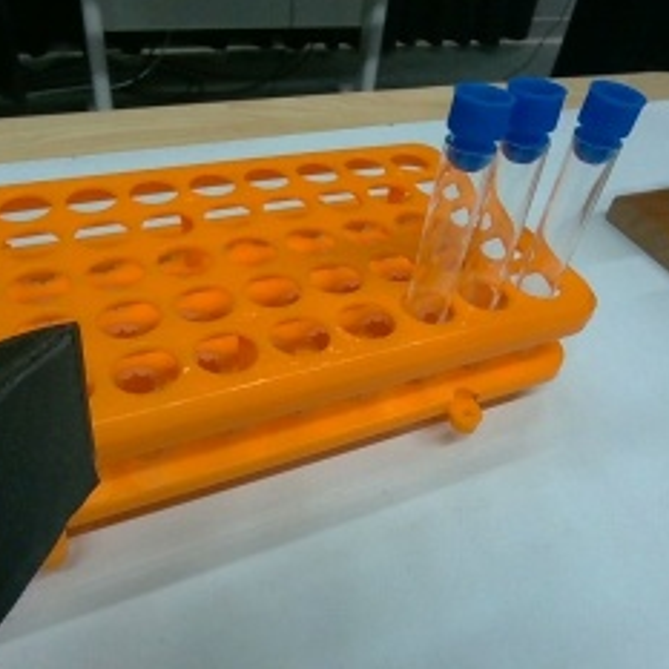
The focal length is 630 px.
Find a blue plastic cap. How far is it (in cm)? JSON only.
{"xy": [535, 93], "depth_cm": 16.9}
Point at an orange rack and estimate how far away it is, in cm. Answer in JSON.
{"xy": [222, 268], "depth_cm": 20.5}
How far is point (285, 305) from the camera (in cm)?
20.1
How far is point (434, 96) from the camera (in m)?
0.52
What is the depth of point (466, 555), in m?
0.19
